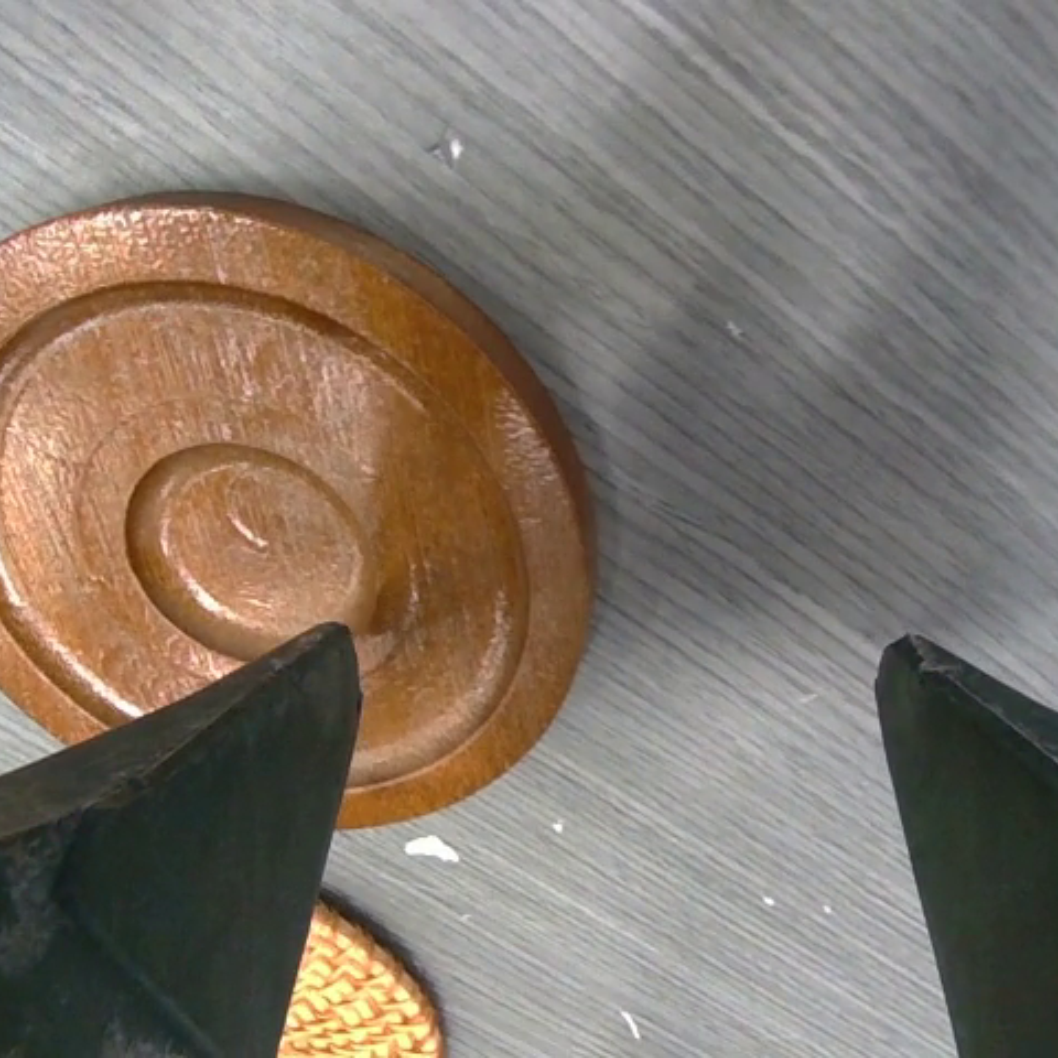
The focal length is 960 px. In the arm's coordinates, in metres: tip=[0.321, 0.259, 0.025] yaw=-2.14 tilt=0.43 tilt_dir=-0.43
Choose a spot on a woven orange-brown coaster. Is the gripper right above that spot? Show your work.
Woven orange-brown coaster: pixel (362, 1015)
Where the gripper would land: (620, 621)
Gap right in the image ≈ -0.057 m
Gap up in the image ≈ -0.103 m
Image right, in the arm's axes = (cos(yaw), sin(yaw)) = (cos(-2.14), sin(-2.14)) = (-0.539, -0.842)
Image up, in the arm's axes = (-sin(yaw), cos(yaw)) = (0.842, -0.539)
Move = gap right * image right + gap up * image up = -0.057 * (-0.539, -0.842) + (-0.103) * (0.842, -0.539) = (-0.056, 0.104) m
New position = tip + move = (0.321, 0.259) + (-0.056, 0.104) = (0.265, 0.363) m
Distance to move = sqrt((-0.056)^2 + 0.104^2) = 0.118 m
Lined up (within 0.02 m)? 0.118 >= 0.02, so no
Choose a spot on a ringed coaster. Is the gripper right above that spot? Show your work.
Ringed coaster: pixel (234, 450)
Where the gripper would land: (620, 621)
Gap right in the image ≈ -0.058 m
Gap up in the image ≈ 0.031 m
Image right, in the arm's axes = (cos(yaw), sin(yaw)) = (cos(-2.14), sin(-2.14)) = (-0.539, -0.842)
Image up, in the arm's axes = (-sin(yaw), cos(yaw)) = (0.842, -0.539)
Move = gap right * image right + gap up * image up = -0.058 * (-0.539, -0.842) + 0.031 * (0.842, -0.539) = (0.057, 0.032) m
New position = tip + move = (0.321, 0.259) + (0.057, 0.032) = (0.378, 0.291) m
Distance to move = sqrt(0.057^2 + 0.032^2) = 0.065 m
Lined up (within 0.02 m)? 0.065 >= 0.02, so no
